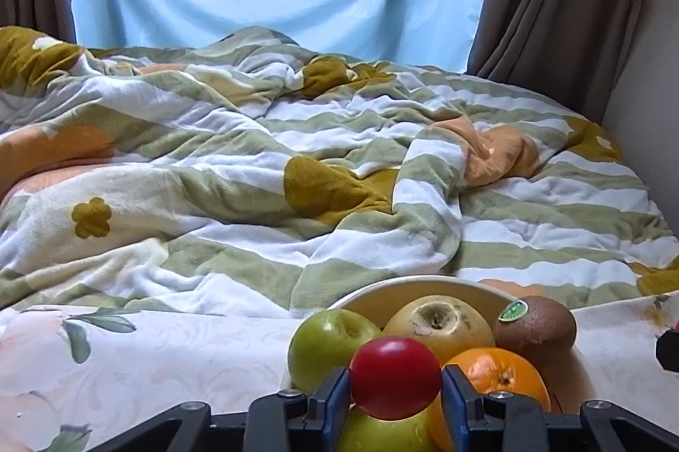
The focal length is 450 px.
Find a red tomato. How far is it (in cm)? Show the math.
Position in the image: (394, 372)
Opposite edges: (393, 337), (397, 419)
Apparent span = sqrt((397 - 393)^2 + (419 - 337)^2) = 82 px
Actual span: about 2.6 cm
Depth = focal length * actual span / apparent span = 450 * 2.6 / 82 = 14.3 cm
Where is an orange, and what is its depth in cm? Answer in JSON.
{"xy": [490, 370], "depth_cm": 18.1}
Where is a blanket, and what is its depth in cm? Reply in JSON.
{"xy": [252, 173], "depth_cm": 59.7}
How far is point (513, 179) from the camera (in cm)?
78.7
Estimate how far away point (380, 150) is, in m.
0.742
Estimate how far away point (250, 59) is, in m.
0.880
